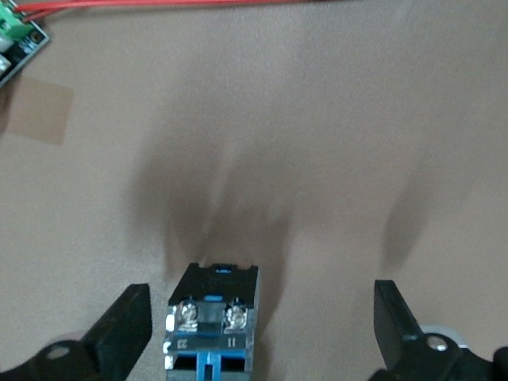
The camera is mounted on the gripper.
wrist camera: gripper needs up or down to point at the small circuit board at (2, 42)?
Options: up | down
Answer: up
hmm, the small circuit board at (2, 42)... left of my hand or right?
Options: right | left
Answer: left
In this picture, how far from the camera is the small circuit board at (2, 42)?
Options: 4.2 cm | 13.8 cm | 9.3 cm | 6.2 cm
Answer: 13.8 cm
